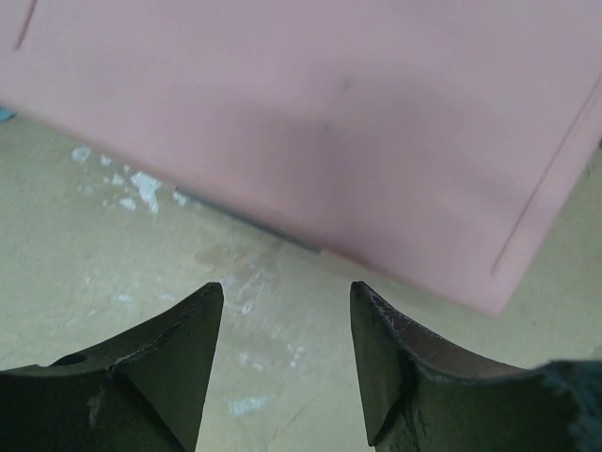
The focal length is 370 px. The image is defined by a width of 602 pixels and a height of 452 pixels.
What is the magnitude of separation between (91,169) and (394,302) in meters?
0.183

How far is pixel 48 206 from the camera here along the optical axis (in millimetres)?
186

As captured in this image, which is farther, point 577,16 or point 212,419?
point 212,419

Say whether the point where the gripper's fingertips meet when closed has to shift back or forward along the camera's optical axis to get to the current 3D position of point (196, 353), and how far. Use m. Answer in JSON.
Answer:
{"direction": "back", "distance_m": 0.040}

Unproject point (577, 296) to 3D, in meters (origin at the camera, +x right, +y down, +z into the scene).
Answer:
(0.177, 0.043, 0.235)

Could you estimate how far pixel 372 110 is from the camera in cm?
11.3

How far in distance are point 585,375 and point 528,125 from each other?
0.108 metres

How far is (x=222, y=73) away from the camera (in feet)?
0.353

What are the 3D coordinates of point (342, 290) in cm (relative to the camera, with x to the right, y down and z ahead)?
(2.2, 3.6, 21.5)

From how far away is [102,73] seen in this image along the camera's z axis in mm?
105

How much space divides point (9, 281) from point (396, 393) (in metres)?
0.208

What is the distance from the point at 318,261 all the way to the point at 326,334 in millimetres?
46

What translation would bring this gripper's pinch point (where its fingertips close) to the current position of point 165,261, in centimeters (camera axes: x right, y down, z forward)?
(-6.8, -0.7, 5.1)

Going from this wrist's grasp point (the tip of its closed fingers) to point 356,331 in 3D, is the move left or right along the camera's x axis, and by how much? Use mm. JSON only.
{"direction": "right", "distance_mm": 27}

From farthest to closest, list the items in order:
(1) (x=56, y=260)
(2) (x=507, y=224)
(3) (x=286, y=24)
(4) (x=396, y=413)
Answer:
(1) (x=56, y=260) > (2) (x=507, y=224) > (3) (x=286, y=24) > (4) (x=396, y=413)

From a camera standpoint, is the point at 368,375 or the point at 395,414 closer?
the point at 395,414

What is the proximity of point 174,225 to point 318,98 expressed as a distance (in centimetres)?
11.8

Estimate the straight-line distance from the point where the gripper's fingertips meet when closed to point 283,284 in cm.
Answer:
6.2

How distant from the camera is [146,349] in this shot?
79mm

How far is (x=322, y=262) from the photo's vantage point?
209 millimetres

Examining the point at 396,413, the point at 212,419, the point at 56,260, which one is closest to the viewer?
the point at 396,413

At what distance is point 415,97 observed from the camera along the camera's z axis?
0.113 metres

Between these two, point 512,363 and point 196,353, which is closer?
point 196,353

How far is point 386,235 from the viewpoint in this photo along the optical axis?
0.124m

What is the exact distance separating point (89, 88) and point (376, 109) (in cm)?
8.5

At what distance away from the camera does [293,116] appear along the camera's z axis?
112 mm

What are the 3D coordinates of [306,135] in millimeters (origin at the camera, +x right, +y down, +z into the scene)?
(0, -29, 114)
